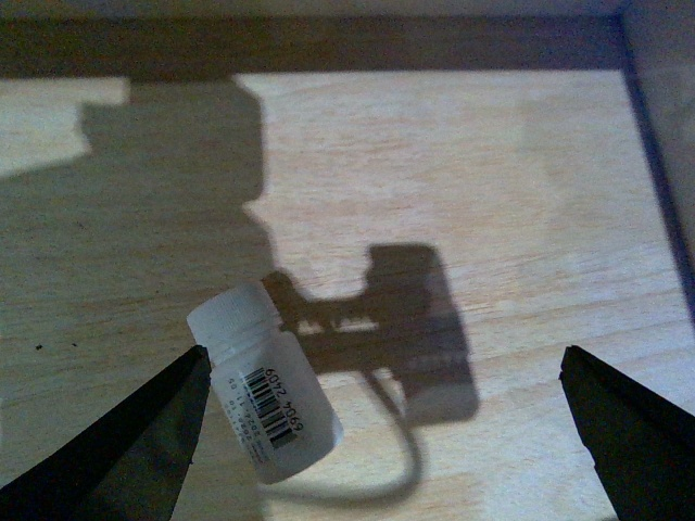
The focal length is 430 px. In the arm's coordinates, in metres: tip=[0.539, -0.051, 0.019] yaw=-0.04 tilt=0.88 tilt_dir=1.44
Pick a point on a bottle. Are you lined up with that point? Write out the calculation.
Bottle: at (266, 396)
Spot straight below the gripper: (348, 382)
Gap right in the picture ≈ -0.027 m
Gap up in the picture ≈ -0.007 m
Picture right, in the arm's axes = (cos(yaw), sin(yaw)) = (cos(-0.04), sin(-0.04)) = (0.999, -0.040)
Picture up, in the arm's axes = (-sin(yaw), cos(yaw)) = (0.040, 0.999)
Move = gap right × picture right + gap up × picture up = -0.027 × (0.999, -0.040) + (-0.007) × (0.040, 0.999) = (-0.027, -0.006) m
New position = tip + move = (0.539, -0.051) + (-0.027, -0.006) = (0.512, -0.057) m
Length of the move = √((-0.027)² + (-0.006)²) = 0.028 m
Lined up (within 0.02 m)? 0.028 ≥ 0.02, so no
